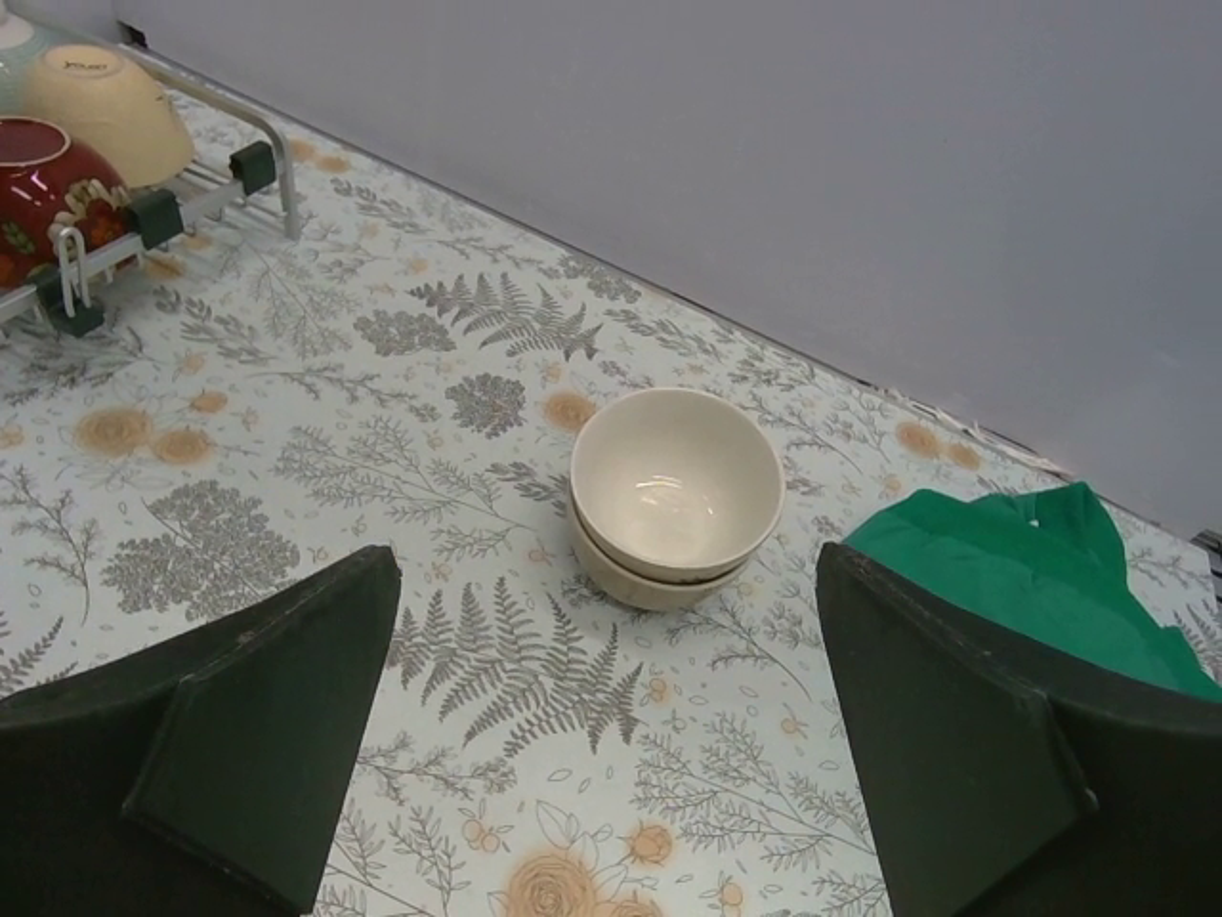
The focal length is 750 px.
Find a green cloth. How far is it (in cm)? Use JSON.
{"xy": [1033, 562], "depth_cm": 45.0}
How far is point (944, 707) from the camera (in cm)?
9.2
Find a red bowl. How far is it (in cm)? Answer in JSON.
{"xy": [58, 182], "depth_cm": 42.7}
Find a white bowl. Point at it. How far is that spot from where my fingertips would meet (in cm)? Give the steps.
Where the fingertips would meet: at (604, 563), depth ≈ 14.9 cm
White bowl: at (676, 476), depth ≈ 45.5 cm
Ahead = object depth - fingertip depth = 45.5 - 14.9 = 30.6 cm
Right of the fingertips ≈ 4.1 cm
Down from the fingertips ≈ -1.3 cm
Distance = sqrt(ahead^2 + right^2 + down^2) = sqrt(30.6^2 + 4.1^2 + (-1.3)^2) = 30.9 cm
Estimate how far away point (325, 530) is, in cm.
43.5
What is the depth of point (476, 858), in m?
0.343
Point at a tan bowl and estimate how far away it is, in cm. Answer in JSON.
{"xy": [83, 86], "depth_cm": 48.7}
